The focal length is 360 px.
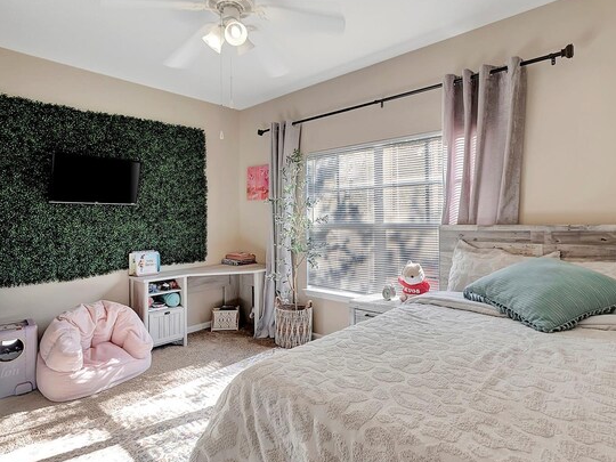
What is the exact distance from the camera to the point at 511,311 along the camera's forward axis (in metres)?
1.81

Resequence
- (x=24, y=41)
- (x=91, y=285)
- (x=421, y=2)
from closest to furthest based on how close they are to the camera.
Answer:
(x=421, y=2) → (x=24, y=41) → (x=91, y=285)

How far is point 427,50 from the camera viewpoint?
9.65 feet

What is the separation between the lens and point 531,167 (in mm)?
2457

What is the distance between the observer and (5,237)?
2878mm

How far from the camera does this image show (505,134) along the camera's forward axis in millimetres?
2480

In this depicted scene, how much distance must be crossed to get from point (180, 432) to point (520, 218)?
102 inches

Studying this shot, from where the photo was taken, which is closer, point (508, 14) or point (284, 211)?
point (508, 14)

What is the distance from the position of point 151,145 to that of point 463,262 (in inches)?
126

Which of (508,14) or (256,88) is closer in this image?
(508,14)

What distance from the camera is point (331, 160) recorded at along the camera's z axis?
3704 millimetres

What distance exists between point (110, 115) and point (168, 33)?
48.1 inches

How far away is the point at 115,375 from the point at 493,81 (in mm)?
3545

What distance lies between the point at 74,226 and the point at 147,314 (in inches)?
40.6

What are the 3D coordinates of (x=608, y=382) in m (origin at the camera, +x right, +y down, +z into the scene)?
(0.91, 0.46, 1.11)

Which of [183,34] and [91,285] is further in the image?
[91,285]

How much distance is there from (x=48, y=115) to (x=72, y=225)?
37.6 inches

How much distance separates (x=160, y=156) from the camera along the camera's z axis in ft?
12.6

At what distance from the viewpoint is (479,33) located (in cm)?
265

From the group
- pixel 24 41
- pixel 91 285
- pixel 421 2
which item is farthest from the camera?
pixel 91 285

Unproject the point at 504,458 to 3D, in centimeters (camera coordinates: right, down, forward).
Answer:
(42, 48, 78)

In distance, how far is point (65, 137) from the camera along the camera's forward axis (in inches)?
127

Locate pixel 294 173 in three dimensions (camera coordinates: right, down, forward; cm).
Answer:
(-14, -60, 382)
